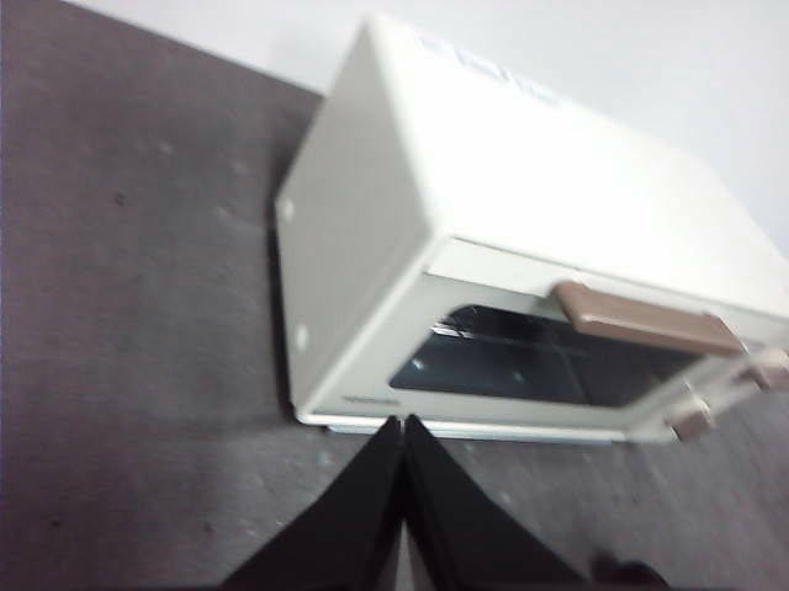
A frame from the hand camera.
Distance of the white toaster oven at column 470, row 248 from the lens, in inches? 10.0 inches
